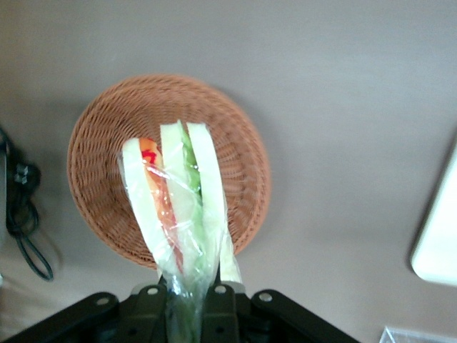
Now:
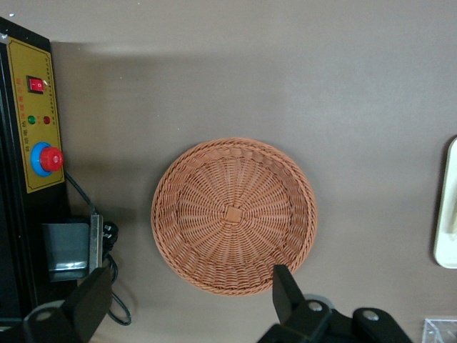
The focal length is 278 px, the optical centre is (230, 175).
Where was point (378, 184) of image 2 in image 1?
[360, 165]
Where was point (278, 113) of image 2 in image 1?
[242, 54]
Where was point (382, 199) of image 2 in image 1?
[361, 185]
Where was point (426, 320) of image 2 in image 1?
[386, 330]
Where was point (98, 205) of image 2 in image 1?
[17, 142]
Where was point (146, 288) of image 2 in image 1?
[72, 245]
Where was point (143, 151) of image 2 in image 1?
[70, 82]
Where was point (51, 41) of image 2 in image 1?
out of view
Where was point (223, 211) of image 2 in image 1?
hidden
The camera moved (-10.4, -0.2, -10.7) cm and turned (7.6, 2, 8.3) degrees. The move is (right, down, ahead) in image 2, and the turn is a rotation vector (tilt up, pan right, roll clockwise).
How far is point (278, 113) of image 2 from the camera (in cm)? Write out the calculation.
Same point in image 1: (242, 54)
Lens distortion: small
Corrected for the turn = (242, 54) rotated by (-7.6, -2, -8.3) degrees = (218, 96)
Disparity in x = 218 − 278 = -60 px
Pixels from centre = 218 − 230 = -12 px
Depth = (focal length × move right − pixels from centre × move ahead) / disparity = (278 × (-10.4) − (-12) × (-10.7)) / (-60) = (-2891.2 − 128.4) / (-60) = -3019.6 / (-60) = 50.3 cm
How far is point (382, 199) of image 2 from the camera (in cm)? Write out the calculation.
Same point in image 1: (361, 185)
Lens distortion: small
Corrected for the turn = (361, 185) rotated by (-7.6, -2, -8.3) degrees = (353, 203)
Disparity in x = 353 − 382 = -29 px
Pixels from centre = 353 − 230 = 123 px
Depth = (focal length × move right − pixels from centre × move ahead) / disparity = (278 × (-10.4) − 123 × (-10.7)) / (-29) = (-2891.2 − (-1316.1)) / (-29) = -1575.1 / (-29) = 54.3 cm
